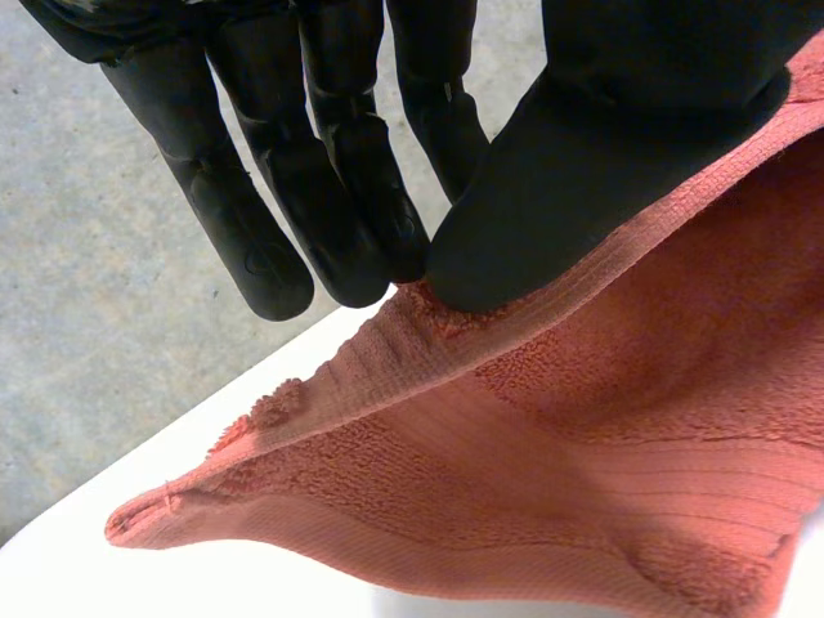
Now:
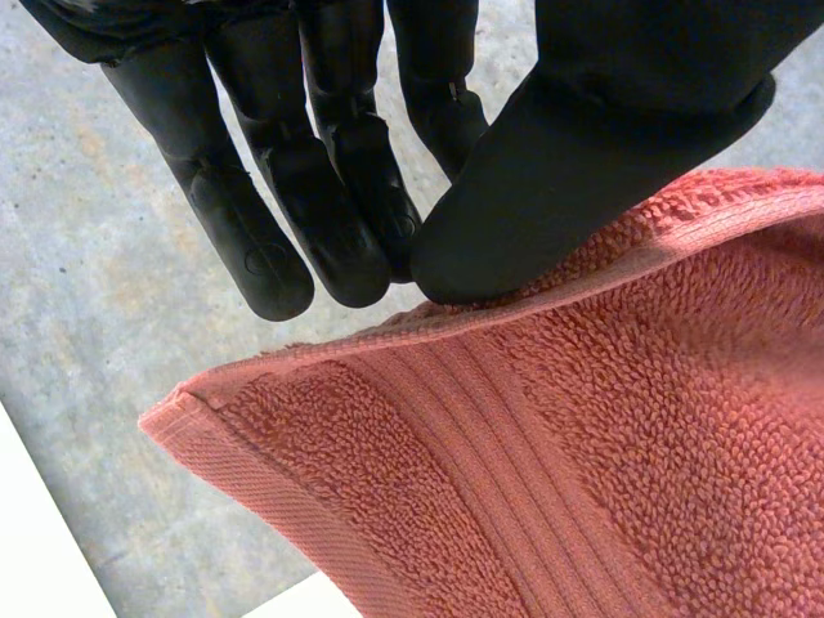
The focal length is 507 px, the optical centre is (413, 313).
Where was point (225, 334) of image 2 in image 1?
[1, 181]
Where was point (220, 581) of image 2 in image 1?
[57, 451]
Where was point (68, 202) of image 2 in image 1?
out of view
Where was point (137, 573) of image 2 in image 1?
out of view
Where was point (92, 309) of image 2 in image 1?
out of view
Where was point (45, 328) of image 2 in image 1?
out of view
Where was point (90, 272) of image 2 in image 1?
out of view
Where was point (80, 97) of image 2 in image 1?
out of view
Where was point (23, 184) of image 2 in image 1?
out of view
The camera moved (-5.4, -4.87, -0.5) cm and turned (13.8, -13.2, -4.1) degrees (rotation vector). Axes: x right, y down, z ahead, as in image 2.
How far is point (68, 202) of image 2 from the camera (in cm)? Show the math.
Match in image 1: out of view, so can't triangulate
Depth ~ 60.6 cm
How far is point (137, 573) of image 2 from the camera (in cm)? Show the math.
Match in image 1: out of view, so can't triangulate
Depth ~ 59.3 cm
